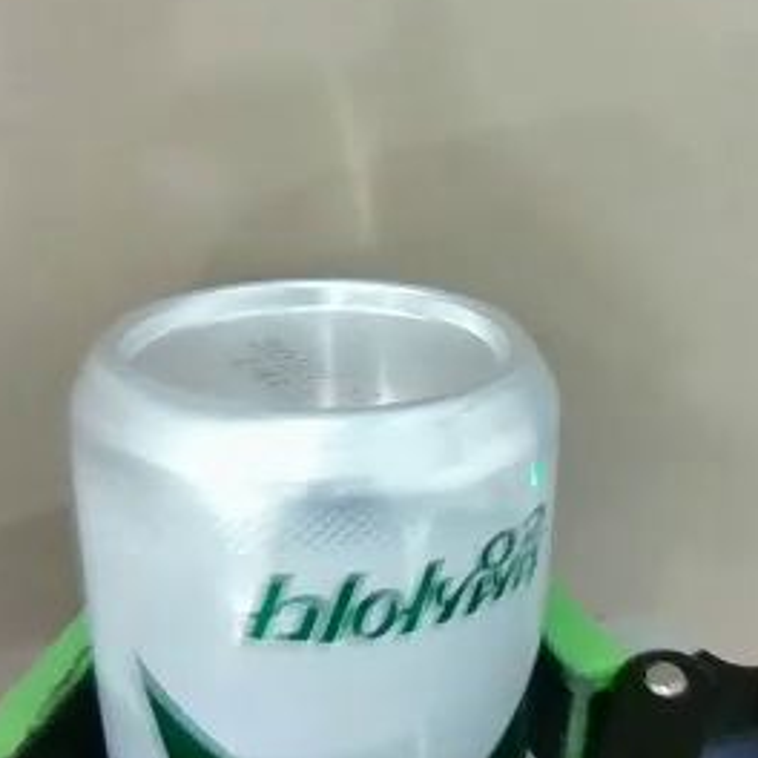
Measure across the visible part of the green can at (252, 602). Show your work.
Actual size ~ 4.6 cm
Endpoints: (85, 614), (546, 582)
Apparent size = sqrt((546 - 85)**2 + (614 - 582)**2) = 462 px
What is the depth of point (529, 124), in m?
0.13
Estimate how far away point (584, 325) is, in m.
0.14
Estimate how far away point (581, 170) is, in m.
0.13
